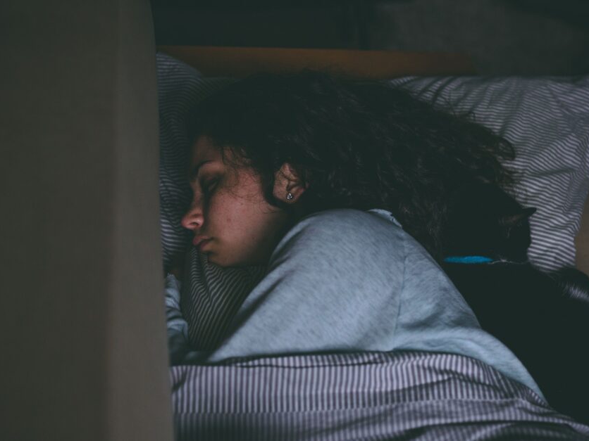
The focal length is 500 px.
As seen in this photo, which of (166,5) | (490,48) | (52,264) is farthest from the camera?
(490,48)

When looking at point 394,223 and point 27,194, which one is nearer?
point 27,194

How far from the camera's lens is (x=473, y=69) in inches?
55.3

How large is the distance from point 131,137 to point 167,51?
1004 millimetres

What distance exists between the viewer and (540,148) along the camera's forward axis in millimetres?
1126

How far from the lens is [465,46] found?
2097 mm

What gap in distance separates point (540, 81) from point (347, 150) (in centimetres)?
60

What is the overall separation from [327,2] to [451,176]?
1035 mm

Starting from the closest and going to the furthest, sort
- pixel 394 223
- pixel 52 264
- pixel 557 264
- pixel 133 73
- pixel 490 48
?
pixel 52 264, pixel 133 73, pixel 394 223, pixel 557 264, pixel 490 48

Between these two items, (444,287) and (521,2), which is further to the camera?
(521,2)

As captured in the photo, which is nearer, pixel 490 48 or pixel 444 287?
pixel 444 287

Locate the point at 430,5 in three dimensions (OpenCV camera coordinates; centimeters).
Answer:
(60, -95, 222)

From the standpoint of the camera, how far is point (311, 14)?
188 cm

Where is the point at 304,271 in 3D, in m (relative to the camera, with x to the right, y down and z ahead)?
(0.01, 0.06, 0.64)

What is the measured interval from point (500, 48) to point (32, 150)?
7.07ft

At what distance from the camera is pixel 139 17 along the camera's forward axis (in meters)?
0.52

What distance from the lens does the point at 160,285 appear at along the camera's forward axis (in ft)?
1.26

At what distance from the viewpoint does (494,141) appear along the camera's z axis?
110cm

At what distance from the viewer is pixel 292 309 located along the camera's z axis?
62 centimetres

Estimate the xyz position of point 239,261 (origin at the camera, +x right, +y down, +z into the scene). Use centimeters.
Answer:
(-10, 7, 91)

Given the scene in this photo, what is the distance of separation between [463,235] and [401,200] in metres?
0.13

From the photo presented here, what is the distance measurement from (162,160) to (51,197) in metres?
0.82

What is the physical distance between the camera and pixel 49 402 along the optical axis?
25cm
